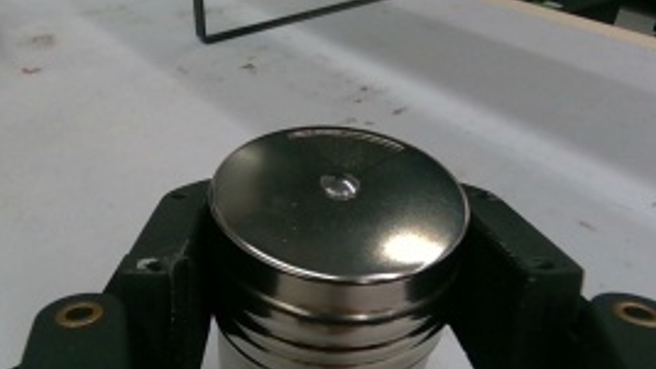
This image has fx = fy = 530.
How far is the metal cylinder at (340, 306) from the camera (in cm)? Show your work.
Physical size ≈ 3.2 cm
Opposite edges: (216, 306), (441, 306)
Size in pixels = 441 - 216 = 225 px
Depth = focal length × physical size / size in pixels = 530 × 3.2 / 225 = 7.5 cm
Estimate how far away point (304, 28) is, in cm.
39.4
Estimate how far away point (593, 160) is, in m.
0.253
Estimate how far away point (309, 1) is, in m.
0.448
